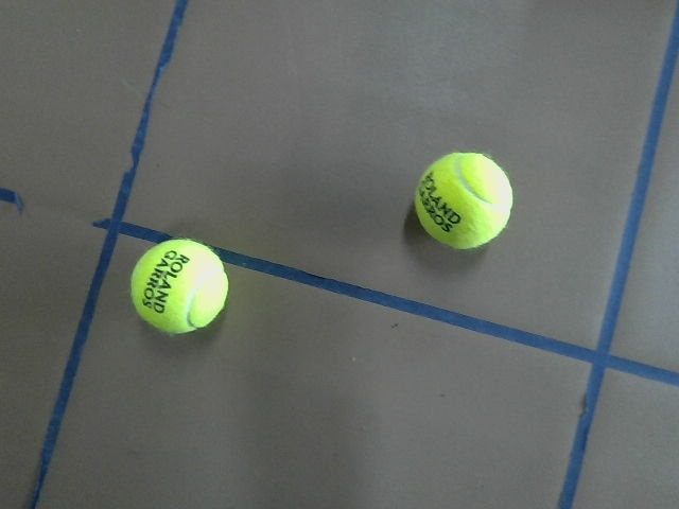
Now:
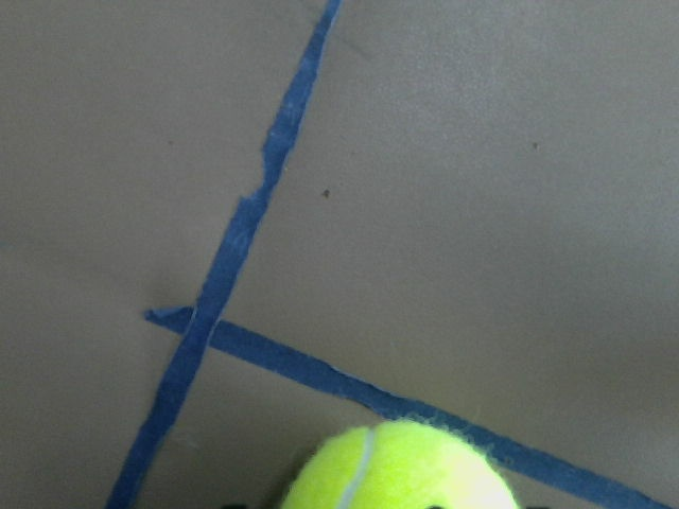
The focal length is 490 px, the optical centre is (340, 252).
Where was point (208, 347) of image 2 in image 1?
[118, 233]
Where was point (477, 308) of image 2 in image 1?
[225, 202]
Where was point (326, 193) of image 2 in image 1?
[158, 165]
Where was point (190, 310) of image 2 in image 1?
[109, 219]
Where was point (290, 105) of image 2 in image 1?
[139, 132]
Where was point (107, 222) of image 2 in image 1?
[74, 189]
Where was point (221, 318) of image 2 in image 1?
[122, 221]
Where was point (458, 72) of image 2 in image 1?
[206, 107]
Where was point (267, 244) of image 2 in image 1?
[137, 189]
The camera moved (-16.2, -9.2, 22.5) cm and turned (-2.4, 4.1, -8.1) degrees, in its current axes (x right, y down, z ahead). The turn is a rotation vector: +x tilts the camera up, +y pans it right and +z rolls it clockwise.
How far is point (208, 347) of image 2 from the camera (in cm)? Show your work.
In image 1: (118, 233)
Lens distortion: small
Corrected for the turn = (118, 233) rotated by (2.4, -4.1, 8.1) degrees = (80, 176)
Parallax in y = 176 - 347 = -171 px
Pixels from centre = 176 - 252 = -76 px
Depth = (focal length * move down - pixels from centre * move ahead) / parallax = (490 * (-9.2) - (-76) * 22.5) / (-171) = (-4508 - (-1710)) / (-171) = -2798 / (-171) = 16.4 cm
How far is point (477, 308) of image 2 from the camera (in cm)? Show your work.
In image 1: (225, 202)
Lens distortion: small
Corrected for the turn = (225, 202) rotated by (2.4, -4.1, 8.1) degrees = (197, 161)
Parallax in x = 197 - 477 = -280 px
Pixels from centre = 197 - 340 = -143 px
Depth = (focal length * move right - pixels from centre * move ahead) / parallax = (490 * (-16.2) - (-143) * 22.5) / (-280) = (-7938 - (-3217.5)) / (-280) = -4720.5 / (-280) = 16.9 cm
